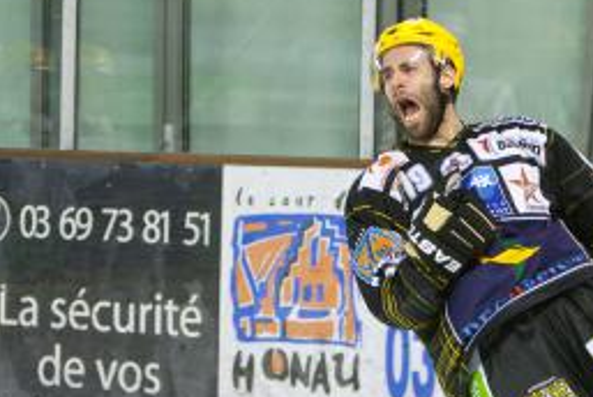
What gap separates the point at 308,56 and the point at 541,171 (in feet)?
17.2

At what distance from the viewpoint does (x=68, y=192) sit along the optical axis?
1406 cm

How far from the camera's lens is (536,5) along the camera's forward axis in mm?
13899

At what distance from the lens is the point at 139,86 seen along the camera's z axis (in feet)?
49.7

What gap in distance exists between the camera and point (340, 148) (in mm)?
14448

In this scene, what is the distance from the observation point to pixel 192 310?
13484 millimetres

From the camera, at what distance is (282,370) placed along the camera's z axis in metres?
13.1

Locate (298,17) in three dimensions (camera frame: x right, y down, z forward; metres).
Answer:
(0.01, -0.57, 14.74)

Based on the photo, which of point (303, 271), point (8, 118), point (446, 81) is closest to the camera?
point (446, 81)

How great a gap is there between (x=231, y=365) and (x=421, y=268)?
13.7 feet

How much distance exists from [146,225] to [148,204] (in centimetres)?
6

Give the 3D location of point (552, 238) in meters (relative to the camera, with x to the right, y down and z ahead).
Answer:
(0.52, 0.08, 9.42)

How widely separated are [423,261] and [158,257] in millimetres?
4523

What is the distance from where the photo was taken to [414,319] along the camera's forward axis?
9.29 meters

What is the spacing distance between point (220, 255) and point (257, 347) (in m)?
0.34

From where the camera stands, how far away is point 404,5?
14.2 m

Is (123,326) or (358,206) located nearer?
(358,206)

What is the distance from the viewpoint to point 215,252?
13427 millimetres

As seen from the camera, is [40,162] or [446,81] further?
[40,162]

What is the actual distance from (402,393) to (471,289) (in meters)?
3.35

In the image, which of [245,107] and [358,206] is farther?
[245,107]

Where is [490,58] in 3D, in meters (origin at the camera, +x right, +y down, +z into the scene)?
(0.58, -0.42, 14.02)

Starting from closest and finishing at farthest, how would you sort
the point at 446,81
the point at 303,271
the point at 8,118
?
the point at 446,81
the point at 303,271
the point at 8,118
